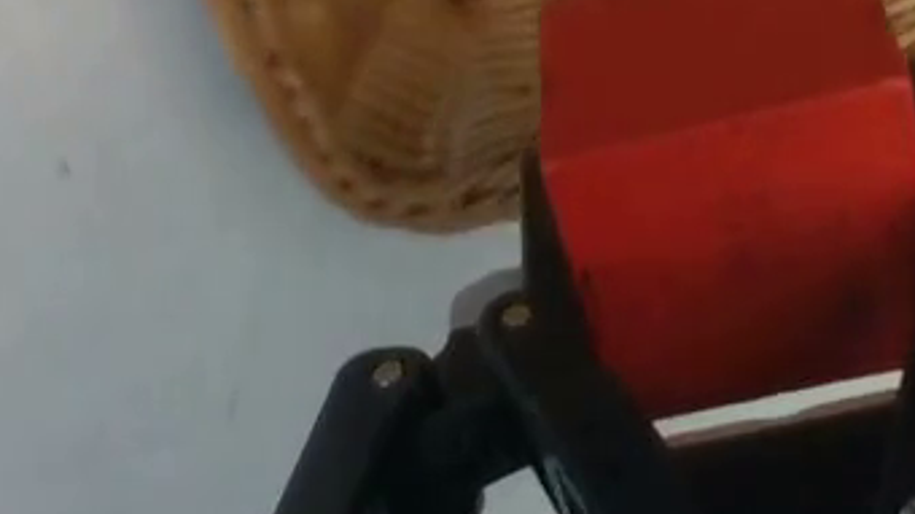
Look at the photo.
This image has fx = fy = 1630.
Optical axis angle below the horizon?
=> 58°
